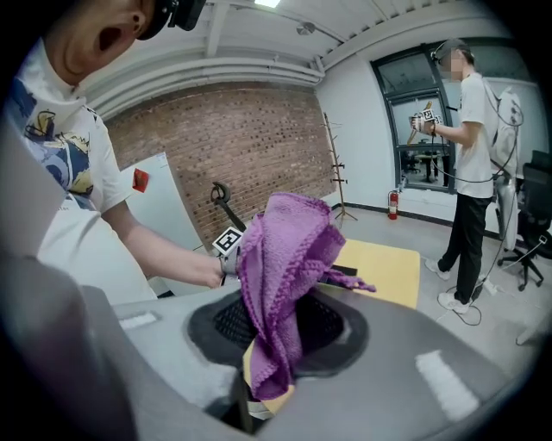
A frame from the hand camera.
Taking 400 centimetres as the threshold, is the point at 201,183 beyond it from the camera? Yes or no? no
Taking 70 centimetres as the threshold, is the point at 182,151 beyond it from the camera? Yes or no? yes
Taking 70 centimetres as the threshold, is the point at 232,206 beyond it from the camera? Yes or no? yes
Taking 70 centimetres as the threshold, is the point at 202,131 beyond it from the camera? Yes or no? yes
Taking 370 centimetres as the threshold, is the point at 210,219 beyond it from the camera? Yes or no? no
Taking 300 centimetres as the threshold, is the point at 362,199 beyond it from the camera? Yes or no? no
